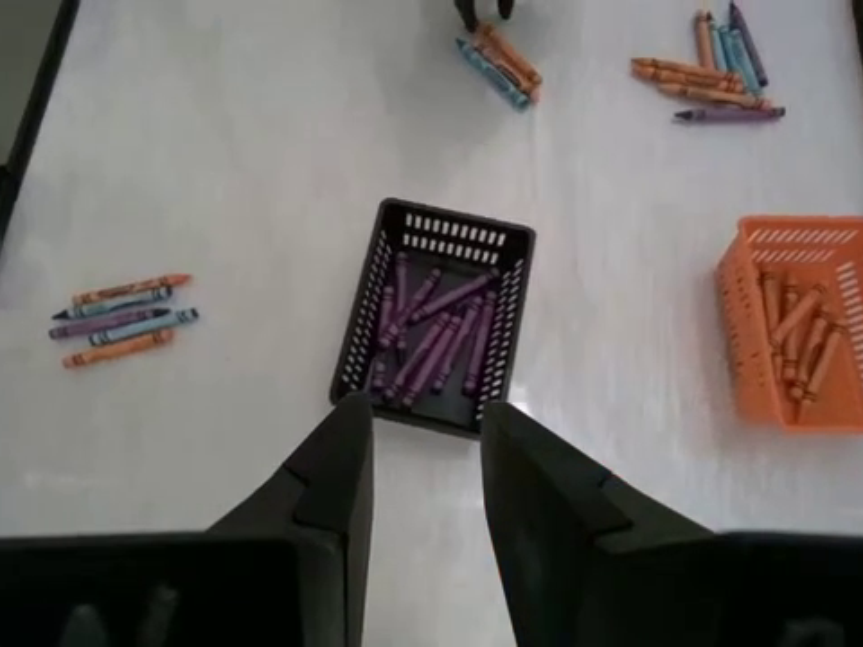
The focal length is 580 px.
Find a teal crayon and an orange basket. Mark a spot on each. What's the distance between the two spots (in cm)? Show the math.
Teal crayon: pixel (155, 295), depth ≈ 45.0 cm
Orange basket: pixel (842, 252), depth ≈ 43.0 cm
Offset across the image ≈ 52.1 cm
Depth offset = 45.0 - 43.0 = 2.0 cm
Distance = sqrt(offset across the image^2 + depth offset^2) = sqrt(52.1^2 + 2.0^2) = 52.1 cm
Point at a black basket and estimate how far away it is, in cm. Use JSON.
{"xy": [453, 241], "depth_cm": 43.6}
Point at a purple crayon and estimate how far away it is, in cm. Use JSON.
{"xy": [489, 295], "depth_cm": 44.0}
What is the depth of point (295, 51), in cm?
52.8
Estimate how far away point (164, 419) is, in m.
0.425
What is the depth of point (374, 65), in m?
0.522
